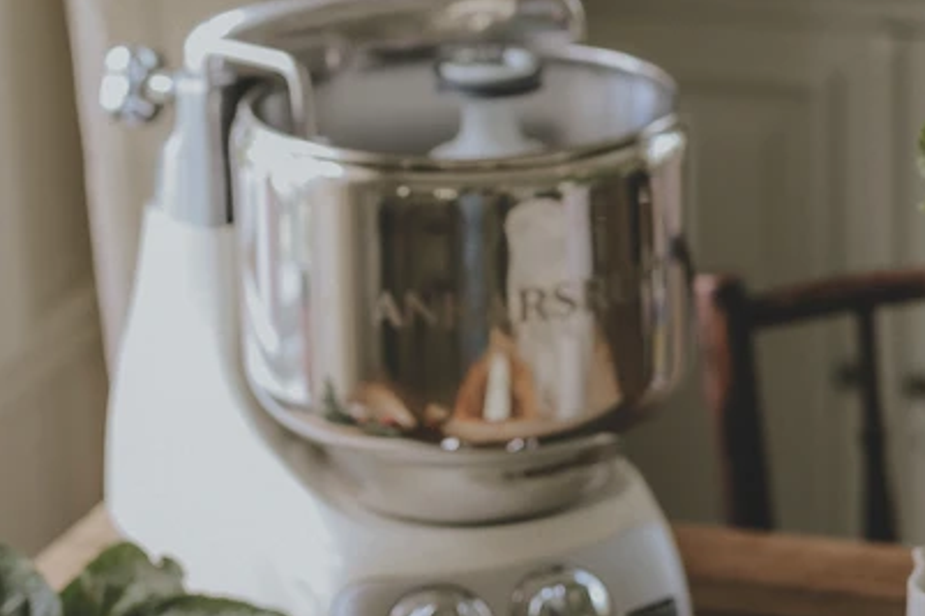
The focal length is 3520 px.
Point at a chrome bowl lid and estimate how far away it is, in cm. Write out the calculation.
Pixel: (450, 104)
Opposite edges: (257, 118), (672, 100)
Apparent size = √((672 − 257)² + (118 − 100)²) = 415 px
Actual size ≈ 20.7 cm
Distance = focal length × actual size / apparent size = 3520 × 20.7 / 415 = 175.6 cm
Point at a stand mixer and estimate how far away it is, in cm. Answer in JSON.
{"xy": [407, 342], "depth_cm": 161.6}
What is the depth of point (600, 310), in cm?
163.1
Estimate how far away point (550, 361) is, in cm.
162.7
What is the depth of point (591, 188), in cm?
160.4
